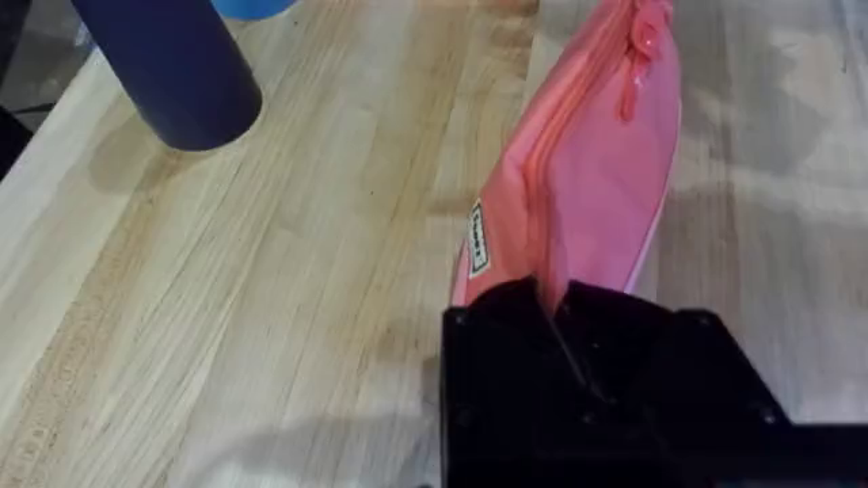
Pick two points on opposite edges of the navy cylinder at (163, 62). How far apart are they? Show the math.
Actual size ≈ 6.8 cm
Edge pixels: (124, 87), (224, 25)
Size in the image = √((224 − 124)² + (87 − 25)²) = 118 px
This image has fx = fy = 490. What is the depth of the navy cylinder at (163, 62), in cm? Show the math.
Distance from the camera = focal length × actual size ÷ size in the image = 490 × 6.8 ÷ 118 = 28.2 cm
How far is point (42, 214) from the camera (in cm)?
30.3
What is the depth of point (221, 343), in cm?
26.6
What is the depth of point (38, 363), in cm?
26.3
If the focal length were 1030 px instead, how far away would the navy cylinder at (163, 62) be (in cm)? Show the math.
Distance from the camera = focal length × actual size ÷ size in the image = 1030 × 6.8 ÷ 118 = 59.4 cm
